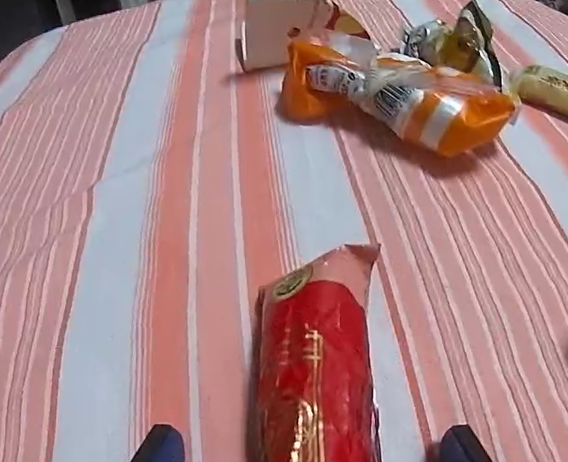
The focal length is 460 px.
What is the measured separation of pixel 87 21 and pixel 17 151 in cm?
18.8

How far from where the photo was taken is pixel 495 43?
0.29 meters

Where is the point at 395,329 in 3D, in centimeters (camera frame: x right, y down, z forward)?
(3.4, 3.0, 13.6)

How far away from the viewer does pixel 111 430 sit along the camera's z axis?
117 mm

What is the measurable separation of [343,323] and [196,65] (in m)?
0.21

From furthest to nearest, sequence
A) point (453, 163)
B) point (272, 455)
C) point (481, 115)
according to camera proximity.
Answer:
point (453, 163)
point (481, 115)
point (272, 455)

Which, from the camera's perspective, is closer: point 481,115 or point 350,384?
point 350,384

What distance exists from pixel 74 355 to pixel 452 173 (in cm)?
16.2

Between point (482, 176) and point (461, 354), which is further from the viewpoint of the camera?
point (482, 176)

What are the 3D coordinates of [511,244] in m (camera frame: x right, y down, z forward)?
(0.085, 0.003, 0.159)

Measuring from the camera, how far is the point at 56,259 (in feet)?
0.54

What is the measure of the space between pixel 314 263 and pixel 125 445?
2.93 inches

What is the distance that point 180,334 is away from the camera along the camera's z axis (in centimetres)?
13.9

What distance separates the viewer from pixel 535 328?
0.13 m

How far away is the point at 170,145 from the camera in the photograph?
208mm

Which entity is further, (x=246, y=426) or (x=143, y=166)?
(x=143, y=166)

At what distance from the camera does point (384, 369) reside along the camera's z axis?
0.13 m

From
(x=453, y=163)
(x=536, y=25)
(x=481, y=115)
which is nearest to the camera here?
(x=481, y=115)

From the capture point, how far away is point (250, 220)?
6.75 inches

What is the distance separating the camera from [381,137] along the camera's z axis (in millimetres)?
205

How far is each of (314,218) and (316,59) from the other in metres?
0.08

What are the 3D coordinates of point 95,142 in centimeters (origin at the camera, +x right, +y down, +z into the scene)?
(-9.5, -4.7, 21.7)

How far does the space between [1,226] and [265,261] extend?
0.412ft
